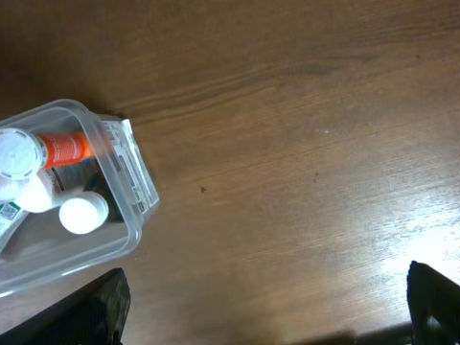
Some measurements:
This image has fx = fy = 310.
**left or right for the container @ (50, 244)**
Left.

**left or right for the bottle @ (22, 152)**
Left.

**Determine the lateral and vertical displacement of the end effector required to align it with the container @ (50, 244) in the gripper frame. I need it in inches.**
Left by 10 in / down by 6 in.

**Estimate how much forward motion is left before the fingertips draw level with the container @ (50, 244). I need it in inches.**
9 in.

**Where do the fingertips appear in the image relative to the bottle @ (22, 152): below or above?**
Below.

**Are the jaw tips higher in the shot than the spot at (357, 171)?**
No.

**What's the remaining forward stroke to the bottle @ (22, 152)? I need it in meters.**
0.12 m.

